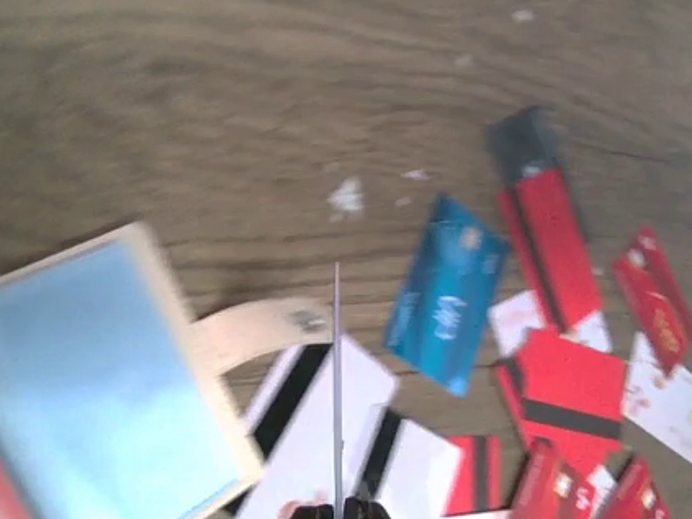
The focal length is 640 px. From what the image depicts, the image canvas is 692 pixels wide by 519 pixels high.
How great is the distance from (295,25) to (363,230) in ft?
0.303

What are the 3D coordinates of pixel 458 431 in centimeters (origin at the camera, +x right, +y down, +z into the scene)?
(5.3, 8.1, 29.8)

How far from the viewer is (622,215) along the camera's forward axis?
1.308ft

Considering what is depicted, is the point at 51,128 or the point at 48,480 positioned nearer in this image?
the point at 48,480

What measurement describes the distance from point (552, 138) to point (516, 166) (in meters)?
0.038

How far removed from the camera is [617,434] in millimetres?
362

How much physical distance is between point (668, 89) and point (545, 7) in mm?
129

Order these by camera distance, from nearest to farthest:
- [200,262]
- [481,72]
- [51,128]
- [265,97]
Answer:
[51,128] < [200,262] < [265,97] < [481,72]

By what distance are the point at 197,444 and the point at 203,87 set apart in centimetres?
13.5

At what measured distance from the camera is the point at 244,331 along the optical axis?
0.773 ft

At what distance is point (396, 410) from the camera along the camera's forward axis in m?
0.279

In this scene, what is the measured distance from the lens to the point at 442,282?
30.6cm

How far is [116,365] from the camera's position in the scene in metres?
0.210

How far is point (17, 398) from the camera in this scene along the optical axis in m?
0.190

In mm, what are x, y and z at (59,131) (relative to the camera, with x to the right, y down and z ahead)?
(-97, -43, 219)

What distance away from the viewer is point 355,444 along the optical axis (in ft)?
0.862

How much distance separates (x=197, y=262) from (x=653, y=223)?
311 millimetres

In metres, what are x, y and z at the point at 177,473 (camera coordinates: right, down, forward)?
(-0.058, 0.074, 0.215)

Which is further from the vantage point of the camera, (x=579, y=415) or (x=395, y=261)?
(x=579, y=415)

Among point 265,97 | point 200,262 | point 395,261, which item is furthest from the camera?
point 395,261

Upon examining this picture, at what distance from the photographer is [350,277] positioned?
27.7cm

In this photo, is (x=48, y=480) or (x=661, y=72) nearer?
(x=48, y=480)

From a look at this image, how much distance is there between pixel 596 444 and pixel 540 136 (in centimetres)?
17.4
